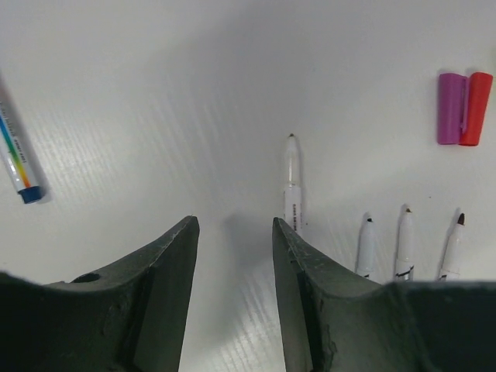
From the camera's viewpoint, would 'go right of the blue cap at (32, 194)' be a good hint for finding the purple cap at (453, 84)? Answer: Yes.
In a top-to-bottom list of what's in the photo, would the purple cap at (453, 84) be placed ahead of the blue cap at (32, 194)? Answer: Yes.
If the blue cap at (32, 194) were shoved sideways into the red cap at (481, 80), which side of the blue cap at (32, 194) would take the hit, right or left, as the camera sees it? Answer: Right.
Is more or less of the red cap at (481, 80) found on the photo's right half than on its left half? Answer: More.
